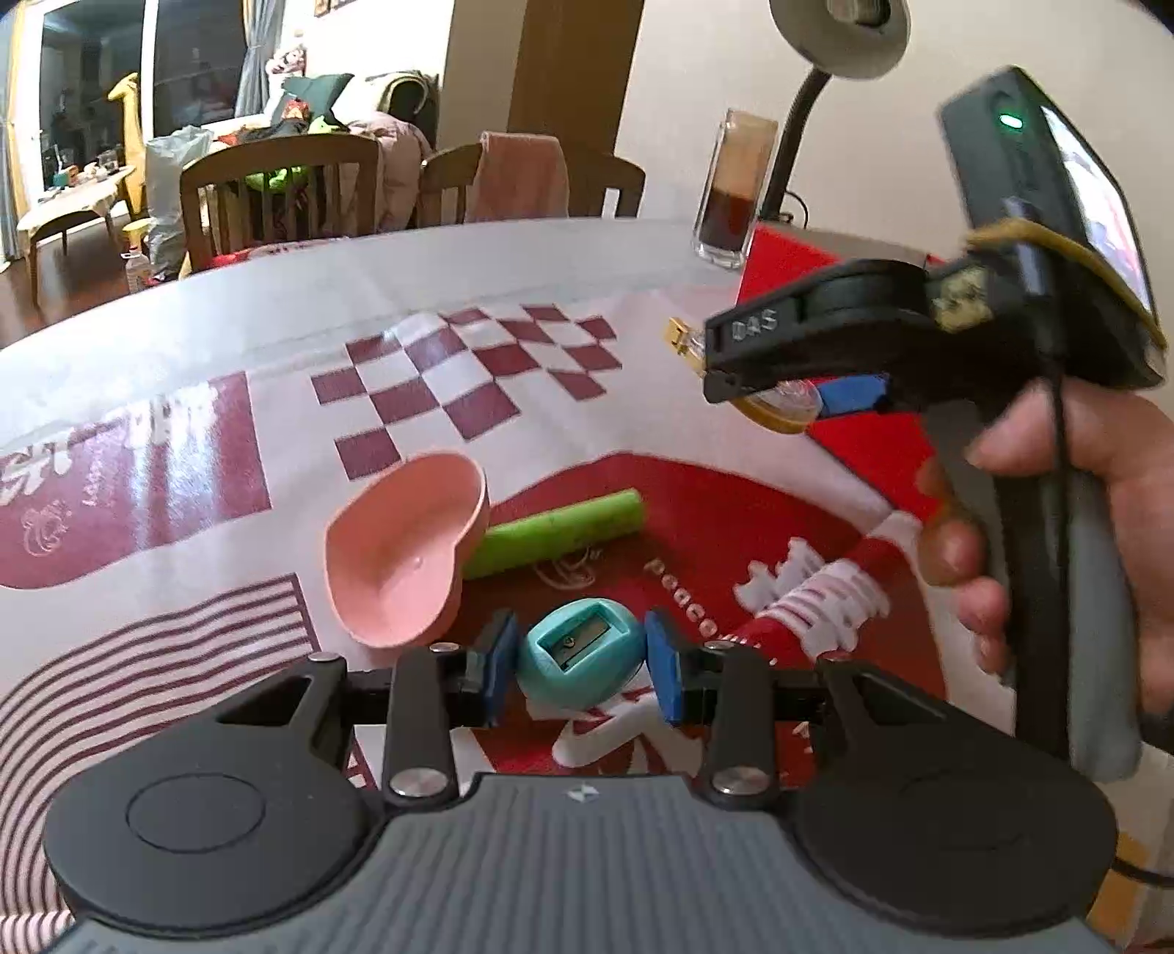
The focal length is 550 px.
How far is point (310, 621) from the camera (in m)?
0.181
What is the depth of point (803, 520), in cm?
26.3
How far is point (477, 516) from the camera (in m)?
0.179
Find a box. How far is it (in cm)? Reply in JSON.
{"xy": [777, 257], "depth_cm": 30.0}
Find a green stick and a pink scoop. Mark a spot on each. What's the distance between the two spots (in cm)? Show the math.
Green stick: at (557, 531), depth ~ 21.4 cm
Pink scoop: at (403, 543), depth ~ 20.3 cm
Difference in the image plane ~ 5.9 cm
Depth difference = 21.4 - 20.3 = 1.1 cm
Total distance = sqrt(difference in the image plane**2 + depth difference**2) = sqrt(5.9**2 + 1.1**2) = 6.0 cm
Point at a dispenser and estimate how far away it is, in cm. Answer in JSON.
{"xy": [781, 404], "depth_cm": 23.2}
